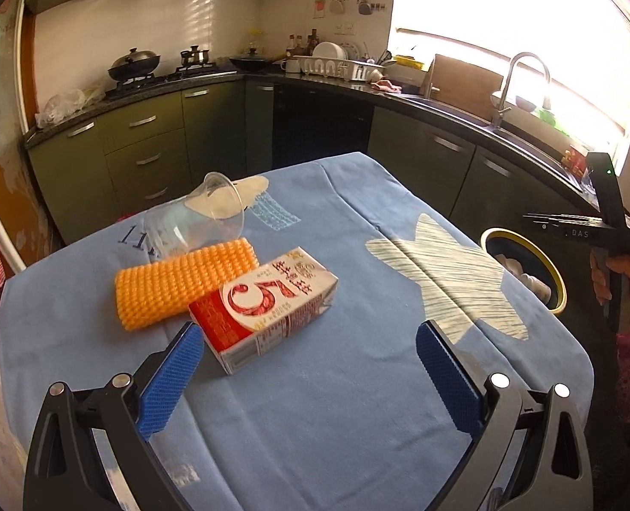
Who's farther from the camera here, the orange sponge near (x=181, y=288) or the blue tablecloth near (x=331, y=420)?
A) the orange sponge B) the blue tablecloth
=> A) the orange sponge
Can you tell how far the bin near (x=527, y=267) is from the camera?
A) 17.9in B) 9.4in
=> A) 17.9in
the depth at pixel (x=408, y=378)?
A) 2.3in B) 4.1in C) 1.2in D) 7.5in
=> D) 7.5in
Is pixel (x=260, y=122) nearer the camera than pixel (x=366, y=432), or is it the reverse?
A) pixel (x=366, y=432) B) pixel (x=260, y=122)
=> A) pixel (x=366, y=432)
